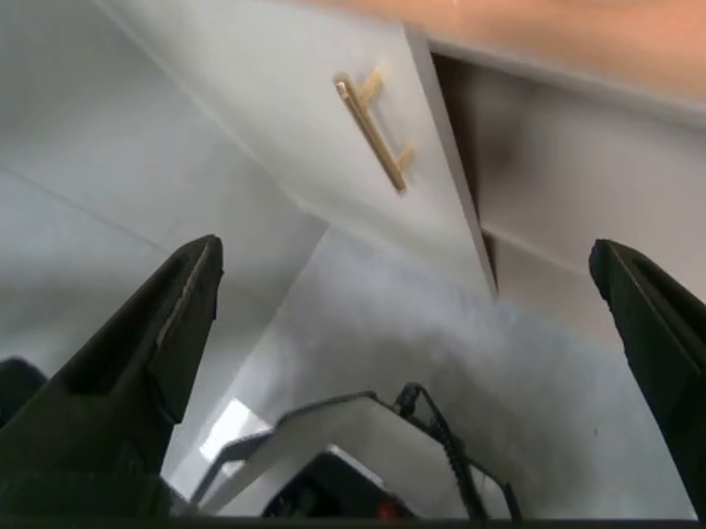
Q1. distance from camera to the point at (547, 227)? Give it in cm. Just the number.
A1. 52.3

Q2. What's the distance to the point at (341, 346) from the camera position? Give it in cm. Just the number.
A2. 100.1

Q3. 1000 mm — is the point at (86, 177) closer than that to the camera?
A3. yes

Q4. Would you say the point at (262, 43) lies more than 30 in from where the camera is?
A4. no

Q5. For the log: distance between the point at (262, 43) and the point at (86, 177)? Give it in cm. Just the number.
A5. 32.3

